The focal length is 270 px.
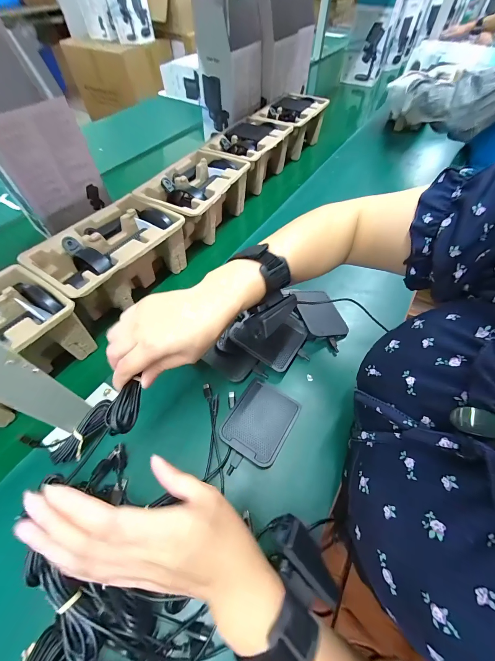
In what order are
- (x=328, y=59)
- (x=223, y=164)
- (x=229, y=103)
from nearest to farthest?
(x=223, y=164), (x=229, y=103), (x=328, y=59)

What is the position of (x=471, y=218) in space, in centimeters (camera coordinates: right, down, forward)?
(17.4, -8.6, 20.7)

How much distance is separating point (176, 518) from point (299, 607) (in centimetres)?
11.6

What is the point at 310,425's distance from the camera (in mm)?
358

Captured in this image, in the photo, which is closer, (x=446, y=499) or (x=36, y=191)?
(x=446, y=499)

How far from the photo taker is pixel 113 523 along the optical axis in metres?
0.170

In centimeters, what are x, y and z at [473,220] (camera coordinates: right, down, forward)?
(17.5, -8.4, 20.6)

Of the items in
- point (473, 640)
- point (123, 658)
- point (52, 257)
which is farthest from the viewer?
point (52, 257)

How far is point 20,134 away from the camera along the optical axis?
442 mm

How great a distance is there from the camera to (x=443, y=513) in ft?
0.532

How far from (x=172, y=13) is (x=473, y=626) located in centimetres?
243.8

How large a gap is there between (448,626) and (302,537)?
0.363 feet

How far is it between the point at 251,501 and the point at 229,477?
36mm

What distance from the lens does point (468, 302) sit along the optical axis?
214mm

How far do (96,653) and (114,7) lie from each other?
7.981ft

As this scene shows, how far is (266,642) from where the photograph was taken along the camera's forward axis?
0.579 ft

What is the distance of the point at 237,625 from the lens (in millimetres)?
181

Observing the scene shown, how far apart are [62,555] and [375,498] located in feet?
0.709

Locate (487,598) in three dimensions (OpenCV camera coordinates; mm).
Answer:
(121, 135, 134)

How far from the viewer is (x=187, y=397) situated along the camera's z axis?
38.0cm

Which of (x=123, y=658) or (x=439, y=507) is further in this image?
(x=123, y=658)

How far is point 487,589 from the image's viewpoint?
13.5cm

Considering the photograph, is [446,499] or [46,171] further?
[46,171]
